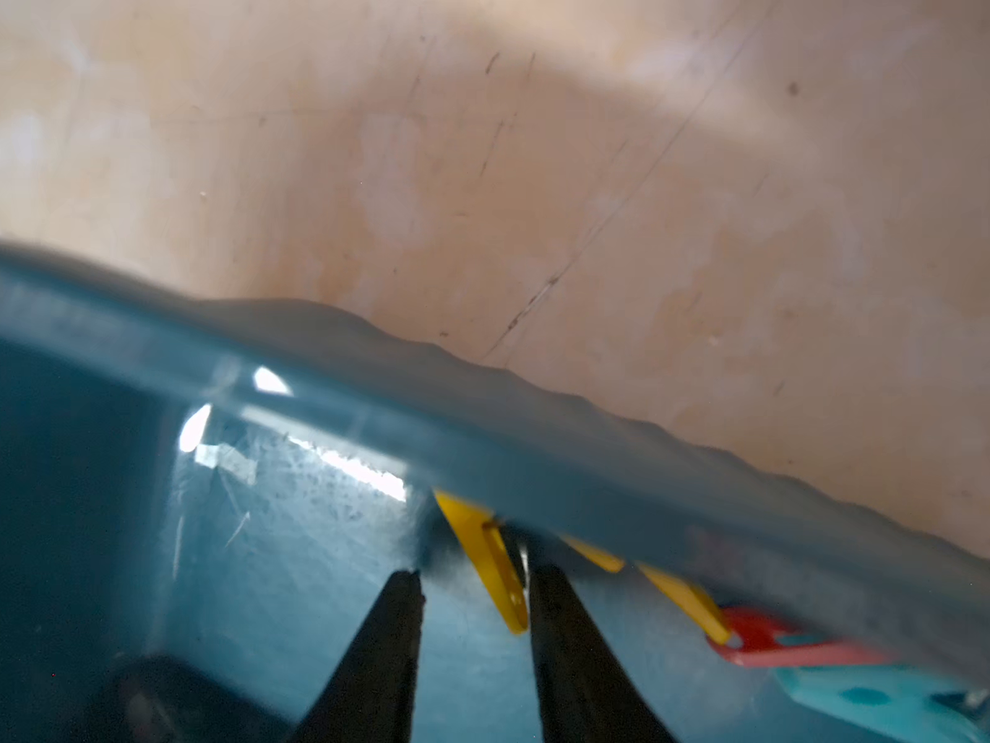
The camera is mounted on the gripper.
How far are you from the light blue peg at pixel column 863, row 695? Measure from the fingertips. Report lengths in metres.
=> 0.087 metres
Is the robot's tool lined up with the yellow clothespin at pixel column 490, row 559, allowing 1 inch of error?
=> yes
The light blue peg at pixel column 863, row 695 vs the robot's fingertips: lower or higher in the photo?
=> lower
